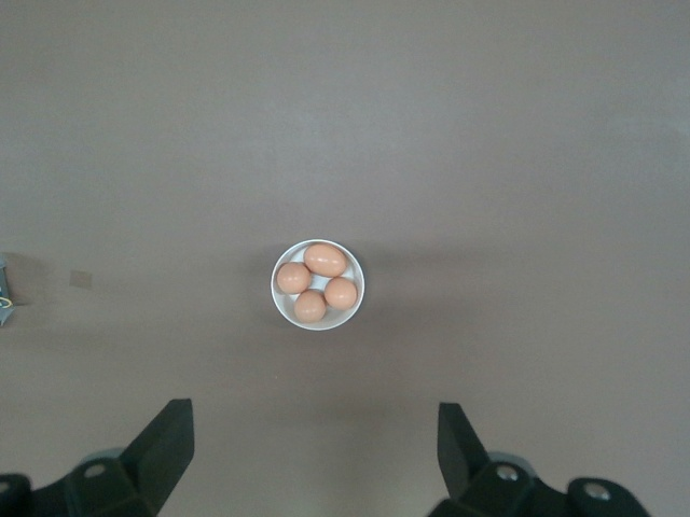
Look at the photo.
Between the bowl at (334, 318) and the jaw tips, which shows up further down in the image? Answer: In the image, the jaw tips appear further down.
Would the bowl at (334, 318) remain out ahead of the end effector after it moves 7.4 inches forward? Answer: yep
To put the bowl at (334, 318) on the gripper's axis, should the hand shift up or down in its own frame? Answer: Move the gripper down.
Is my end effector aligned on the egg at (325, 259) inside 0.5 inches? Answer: nope
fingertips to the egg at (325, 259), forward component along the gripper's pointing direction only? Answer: Estimated 14.7 inches.
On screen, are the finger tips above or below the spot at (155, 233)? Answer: In the frame, the finger tips are below the spot at (155, 233).
